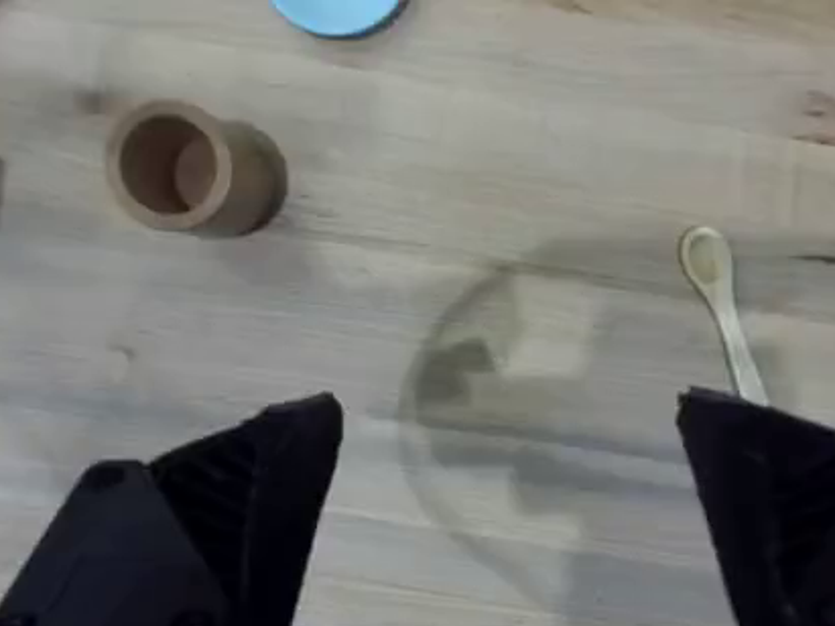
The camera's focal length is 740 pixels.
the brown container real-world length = 8.4 centimeters.
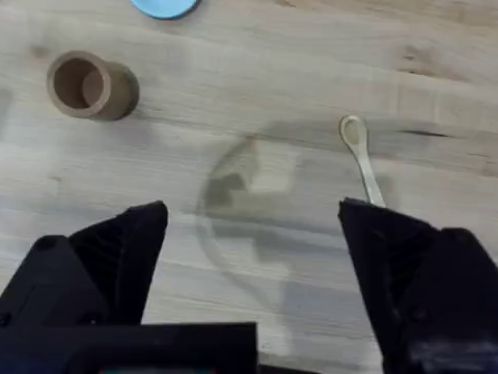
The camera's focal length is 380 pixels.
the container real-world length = 8.6 centimeters.
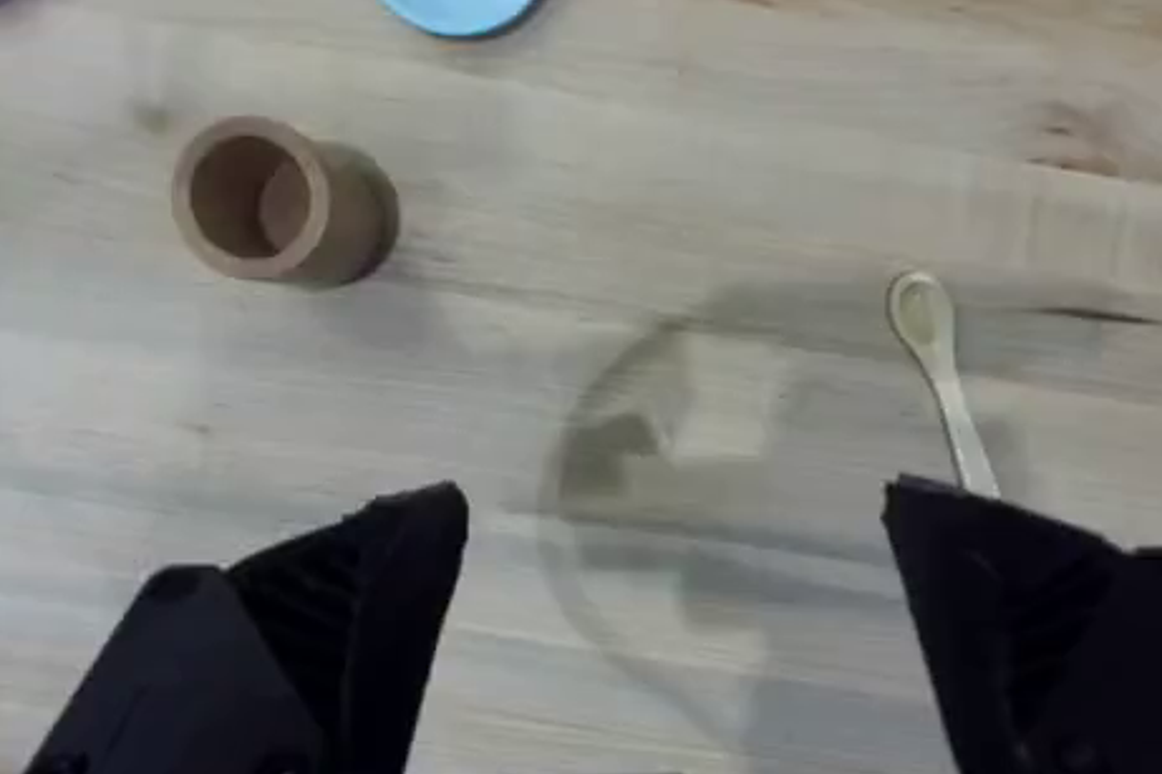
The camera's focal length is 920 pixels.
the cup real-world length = 8.5 centimeters.
